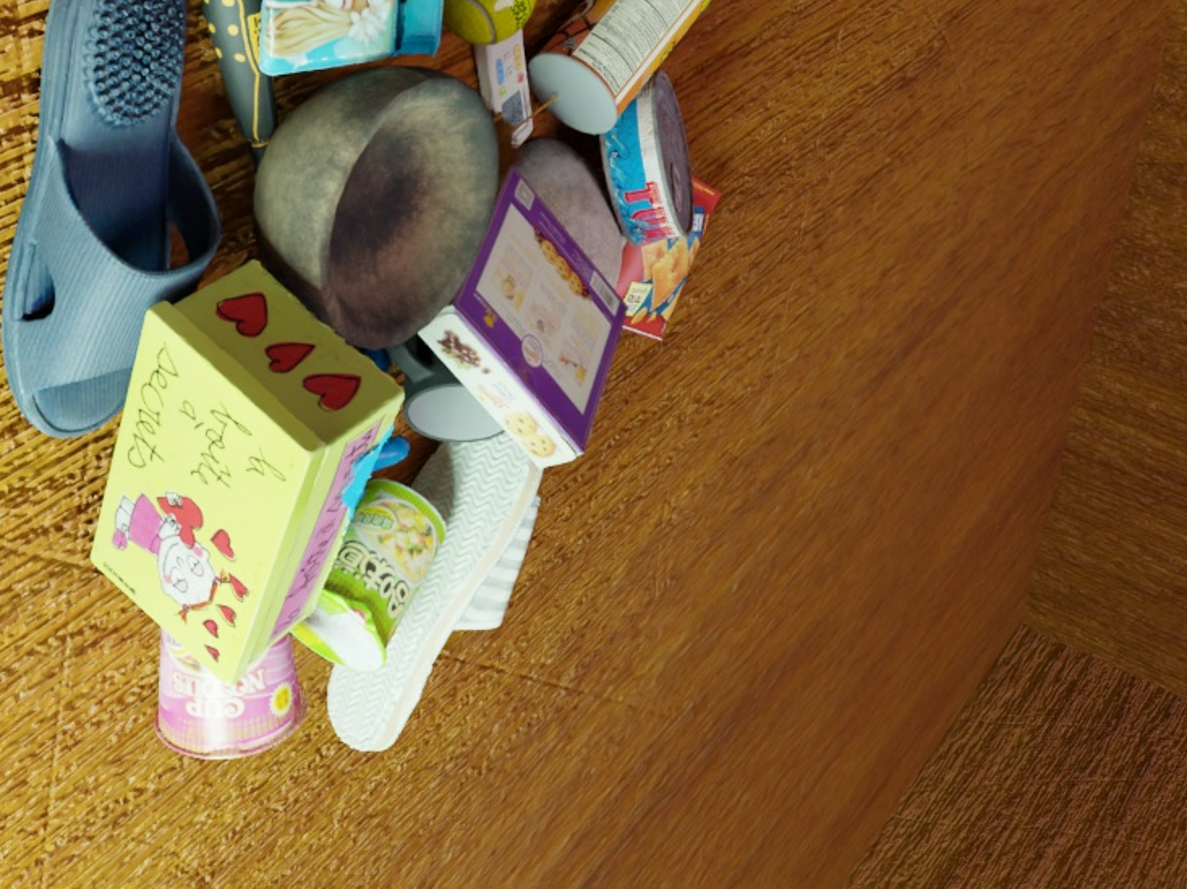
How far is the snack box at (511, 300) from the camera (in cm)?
98.5
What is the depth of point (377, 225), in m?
0.812
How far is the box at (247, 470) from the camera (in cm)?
81.2
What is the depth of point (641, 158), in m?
1.123
